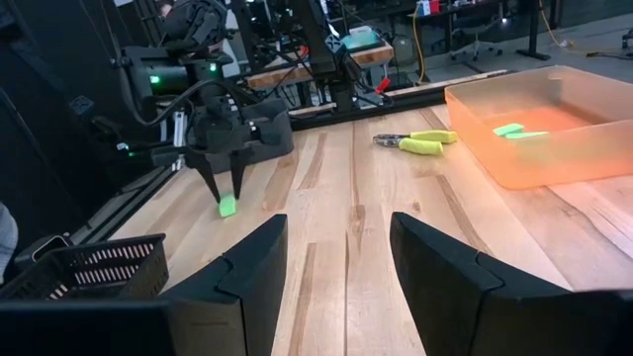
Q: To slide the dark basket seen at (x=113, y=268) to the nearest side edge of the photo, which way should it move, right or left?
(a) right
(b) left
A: b
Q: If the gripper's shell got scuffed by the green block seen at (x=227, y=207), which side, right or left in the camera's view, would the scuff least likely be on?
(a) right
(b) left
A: a
